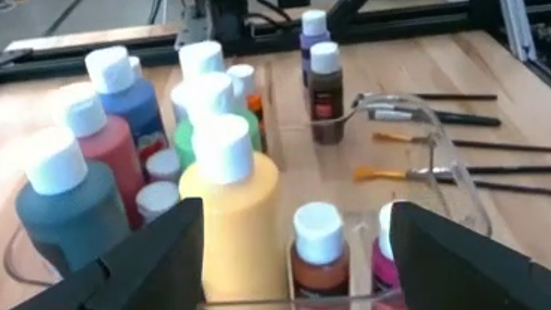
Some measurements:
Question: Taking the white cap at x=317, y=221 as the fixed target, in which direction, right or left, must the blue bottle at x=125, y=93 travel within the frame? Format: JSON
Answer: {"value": "right"}

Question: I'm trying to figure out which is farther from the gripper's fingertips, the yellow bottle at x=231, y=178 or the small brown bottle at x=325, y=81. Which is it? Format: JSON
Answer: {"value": "small brown bottle"}

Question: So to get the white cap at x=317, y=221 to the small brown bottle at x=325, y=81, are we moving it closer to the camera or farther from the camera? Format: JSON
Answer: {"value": "farther"}

